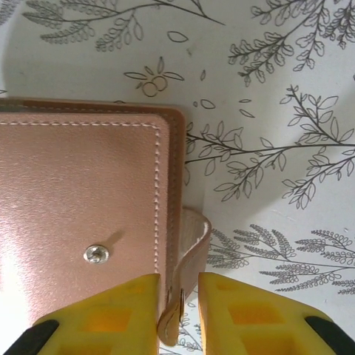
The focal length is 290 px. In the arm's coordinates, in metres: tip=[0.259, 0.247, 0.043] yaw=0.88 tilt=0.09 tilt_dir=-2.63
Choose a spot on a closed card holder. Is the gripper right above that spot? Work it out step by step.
Closed card holder: pixel (71, 214)
Going straight down, the gripper lands at: (183, 250)
Error right in the picture ≈ -0.037 m
Error up in the picture ≈ 0.020 m
Picture right, in the arm's axes = (cos(yaw), sin(yaw)) = (cos(0.88), sin(0.88)) = (0.637, 0.771)
Picture up, in the arm's axes = (-sin(yaw), cos(yaw)) = (-0.771, 0.637)
Move = error right × picture right + error up × picture up = -0.037 × (0.637, 0.771) + 0.020 × (-0.771, 0.637) = (-0.039, -0.016) m
Target = tip + move = (0.259, 0.247) + (-0.039, -0.016) = (0.220, 0.231) m
Length of the move = √((-0.039)² + (-0.016)²) = 0.042 m
Lined up (within 0.02 m)? 0.042 ≥ 0.02, so no
